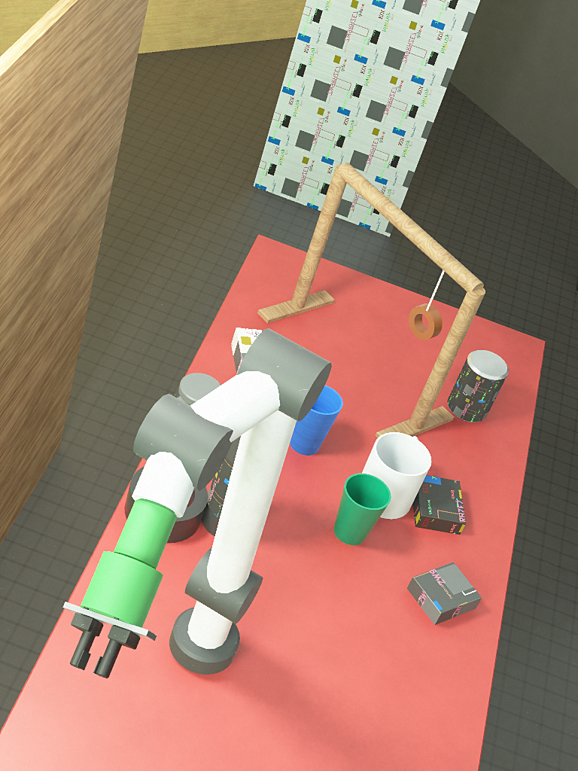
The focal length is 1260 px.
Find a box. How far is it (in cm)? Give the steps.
Location: (439, 505)
Edge pixels: (414, 500), (463, 508)
Span in pixels = √((463 - 414)² + (508 - 500)²) = 50 px
True span ≈ 7.8 cm
Depth = focal length × true span / span in pixels = 1260 × 7.8 / 50 = 196.6 cm
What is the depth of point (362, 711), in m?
1.689
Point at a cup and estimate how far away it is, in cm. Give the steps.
Location: (317, 422)
Edge pixels: (298, 452), (333, 389)
Span in pixels = √((333 - 298)² + (452 - 389)²) = 72 px
True span ≈ 11.6 cm
Depth = focal length × true span / span in pixels = 1260 × 11.6 / 72 = 203.0 cm
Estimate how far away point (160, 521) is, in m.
1.211
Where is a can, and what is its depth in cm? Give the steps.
Location: (477, 385)
Edge pixels: (460, 419), (493, 353)
Span in pixels = √((493 - 460)² + (419 - 353)²) = 74 px
True span ≈ 12.6 cm
Depth = focal length × true span / span in pixels = 1260 × 12.6 / 74 = 214.5 cm
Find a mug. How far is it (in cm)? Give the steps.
Location: (403, 461)
Edge pixels: (366, 462), (419, 487)
Span in pixels = √((419 - 366)² + (487 - 462)²) = 59 px
True span ≈ 8.9 cm
Depth = focal length × true span / span in pixels = 1260 × 8.9 / 59 = 190.1 cm
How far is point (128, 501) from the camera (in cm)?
181.6
